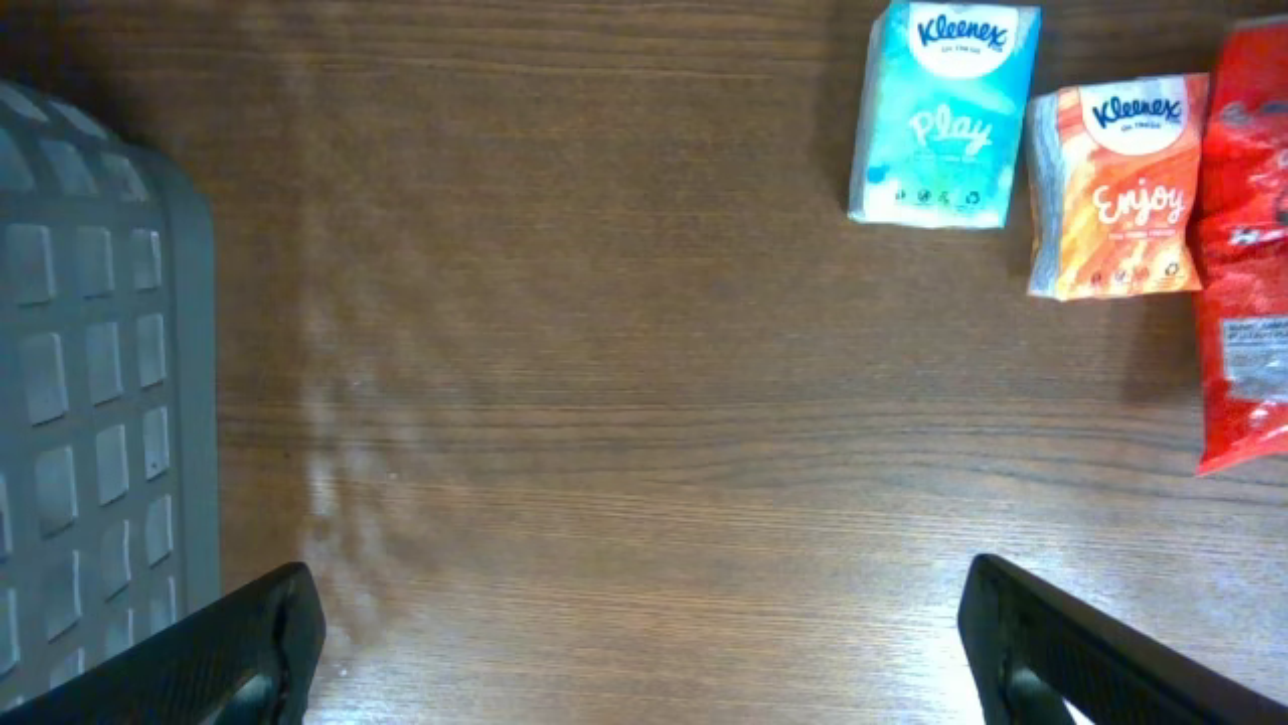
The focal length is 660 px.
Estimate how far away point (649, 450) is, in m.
0.291
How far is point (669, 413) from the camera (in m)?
0.287
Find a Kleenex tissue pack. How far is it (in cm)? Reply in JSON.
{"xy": [950, 51], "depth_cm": 22.6}
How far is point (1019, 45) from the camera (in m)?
0.225
